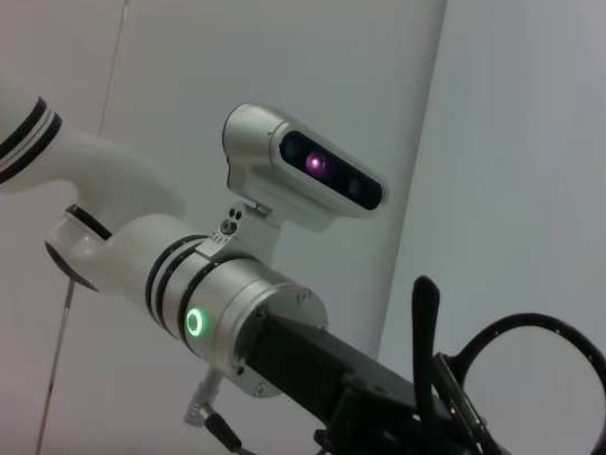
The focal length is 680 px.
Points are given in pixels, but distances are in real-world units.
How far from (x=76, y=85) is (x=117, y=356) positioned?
0.285 metres

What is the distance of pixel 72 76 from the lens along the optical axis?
2.308 ft

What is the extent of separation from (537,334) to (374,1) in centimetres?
42.4

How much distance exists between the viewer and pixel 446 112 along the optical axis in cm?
76.7

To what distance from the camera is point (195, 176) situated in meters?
0.751

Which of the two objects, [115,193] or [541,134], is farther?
[541,134]

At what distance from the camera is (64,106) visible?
0.705 m

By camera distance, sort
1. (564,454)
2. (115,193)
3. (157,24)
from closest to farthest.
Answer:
1. (115,193)
2. (564,454)
3. (157,24)

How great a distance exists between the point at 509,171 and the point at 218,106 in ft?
1.036

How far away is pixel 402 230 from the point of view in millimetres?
824

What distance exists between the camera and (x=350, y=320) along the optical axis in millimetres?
824

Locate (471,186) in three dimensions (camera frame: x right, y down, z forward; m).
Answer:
(0.173, -0.042, 0.697)

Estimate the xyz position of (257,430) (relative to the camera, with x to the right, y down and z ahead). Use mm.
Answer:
(-53, 238, 801)

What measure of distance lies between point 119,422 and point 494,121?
507 millimetres

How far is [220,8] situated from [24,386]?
1.449 feet

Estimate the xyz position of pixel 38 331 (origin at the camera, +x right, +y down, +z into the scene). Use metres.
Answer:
(-0.270, 0.107, 0.716)

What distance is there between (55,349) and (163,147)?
0.238 meters

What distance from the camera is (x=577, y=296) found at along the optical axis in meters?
0.539

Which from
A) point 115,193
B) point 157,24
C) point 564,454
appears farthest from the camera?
point 157,24

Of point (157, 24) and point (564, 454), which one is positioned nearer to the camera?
point (564, 454)

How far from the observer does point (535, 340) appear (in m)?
0.578

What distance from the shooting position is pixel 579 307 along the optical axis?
1.757 ft

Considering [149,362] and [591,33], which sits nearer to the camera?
[591,33]
